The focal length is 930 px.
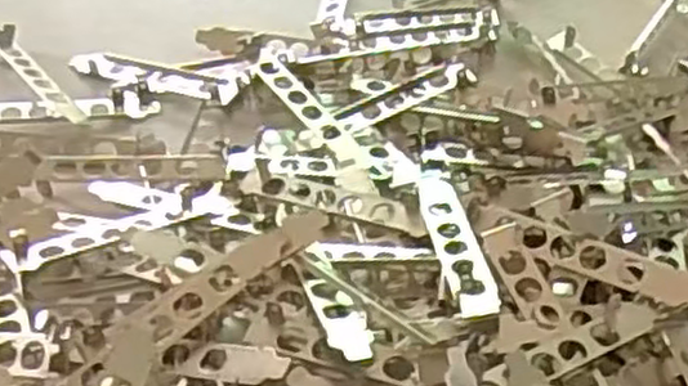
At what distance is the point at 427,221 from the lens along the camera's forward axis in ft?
1.49

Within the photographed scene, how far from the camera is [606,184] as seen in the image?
48.5cm

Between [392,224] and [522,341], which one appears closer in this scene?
[522,341]

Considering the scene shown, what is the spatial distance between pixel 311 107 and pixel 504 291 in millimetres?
198

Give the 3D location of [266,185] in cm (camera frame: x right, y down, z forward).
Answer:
(-4.1, -0.4, 50.0)

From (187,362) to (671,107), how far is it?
35.9 cm

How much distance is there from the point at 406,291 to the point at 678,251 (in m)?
0.14

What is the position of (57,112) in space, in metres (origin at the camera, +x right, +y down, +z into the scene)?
(-0.170, -0.048, 0.567)

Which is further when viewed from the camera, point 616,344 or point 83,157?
point 83,157

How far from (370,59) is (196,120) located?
0.12 meters

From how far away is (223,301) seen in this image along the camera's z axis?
0.41 metres

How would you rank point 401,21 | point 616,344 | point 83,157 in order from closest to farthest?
point 616,344
point 83,157
point 401,21

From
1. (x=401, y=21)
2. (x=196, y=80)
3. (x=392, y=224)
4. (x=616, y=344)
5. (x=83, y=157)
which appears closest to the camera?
(x=616, y=344)

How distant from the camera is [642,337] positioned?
0.41 metres

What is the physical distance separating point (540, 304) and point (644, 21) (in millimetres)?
321

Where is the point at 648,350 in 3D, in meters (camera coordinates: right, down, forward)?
(0.135, 0.070, 0.405)

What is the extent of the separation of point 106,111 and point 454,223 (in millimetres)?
241

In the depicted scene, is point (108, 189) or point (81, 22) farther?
point (81, 22)

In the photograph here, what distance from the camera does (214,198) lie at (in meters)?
0.51

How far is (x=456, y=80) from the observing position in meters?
0.56

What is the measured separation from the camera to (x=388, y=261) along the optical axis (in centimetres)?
44.6

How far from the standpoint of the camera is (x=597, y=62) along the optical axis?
609 millimetres

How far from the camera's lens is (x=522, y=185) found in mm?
492
